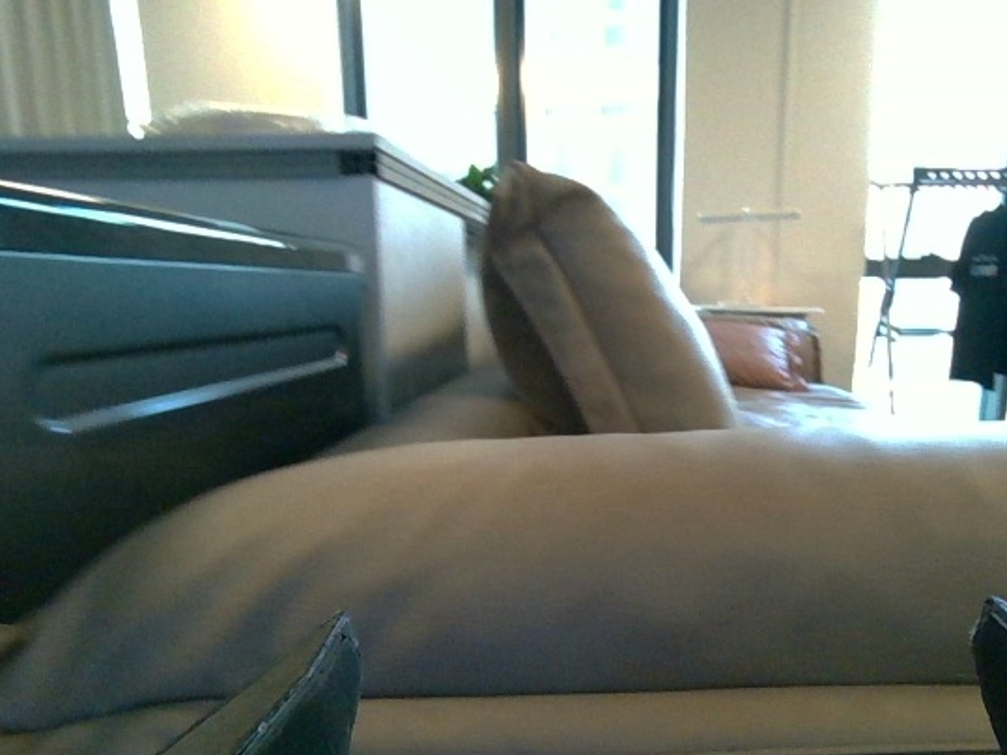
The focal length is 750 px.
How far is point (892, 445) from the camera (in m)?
0.332
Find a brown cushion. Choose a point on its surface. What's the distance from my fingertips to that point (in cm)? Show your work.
Where the fingertips would meet: pixel (647, 624), depth ≈ 10.0 cm
Brown cushion: pixel (608, 350), depth ≈ 59.2 cm
Ahead = object depth - fingertip depth = 59.2 - 10.0 = 49.2 cm
Right of the fingertips ≈ 0.7 cm
Down from the fingertips ≈ -10.8 cm
Distance = sqrt(ahead^2 + right^2 + down^2) = sqrt(49.2^2 + 0.7^2 + (-10.8)^2) = 50.4 cm
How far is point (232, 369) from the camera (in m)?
0.482
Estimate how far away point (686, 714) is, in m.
0.284
